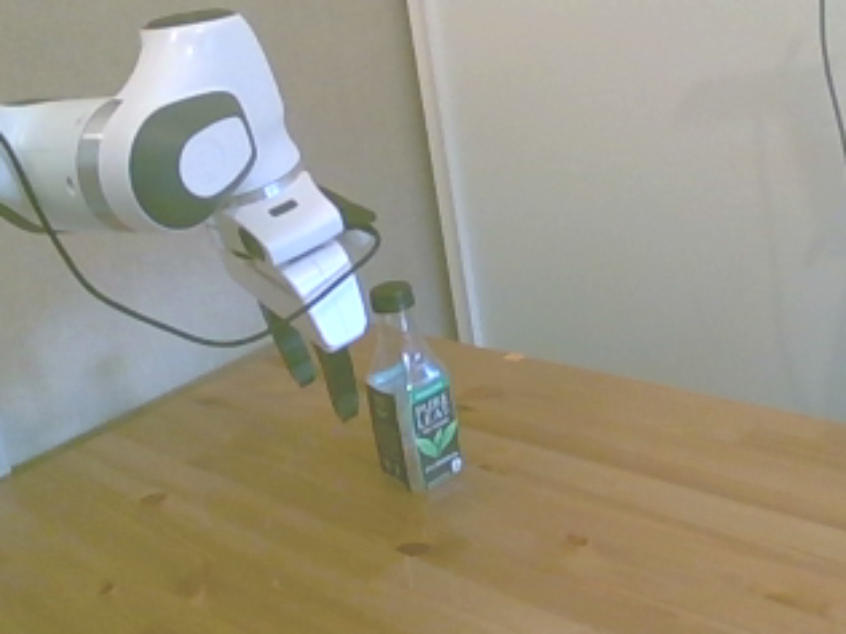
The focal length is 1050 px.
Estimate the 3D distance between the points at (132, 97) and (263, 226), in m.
0.132
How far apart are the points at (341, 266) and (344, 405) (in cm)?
14.4
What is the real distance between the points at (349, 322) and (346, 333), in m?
0.008
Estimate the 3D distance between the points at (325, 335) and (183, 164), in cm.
17.2
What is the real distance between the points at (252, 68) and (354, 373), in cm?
26.0
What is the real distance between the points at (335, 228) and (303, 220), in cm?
2.4
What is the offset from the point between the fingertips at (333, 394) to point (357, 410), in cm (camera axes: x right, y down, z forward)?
2.6, 0.6, -4.0
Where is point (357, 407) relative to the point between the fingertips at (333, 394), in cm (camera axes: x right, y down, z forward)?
2.7, 0.4, -4.1
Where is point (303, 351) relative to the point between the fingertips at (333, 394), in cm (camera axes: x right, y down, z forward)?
-2.9, -3.4, 2.0
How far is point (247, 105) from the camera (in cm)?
76.3
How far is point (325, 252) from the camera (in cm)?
78.2
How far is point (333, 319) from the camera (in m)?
0.781
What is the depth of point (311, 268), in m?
0.772
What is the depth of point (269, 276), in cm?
84.2
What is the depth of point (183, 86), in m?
0.720
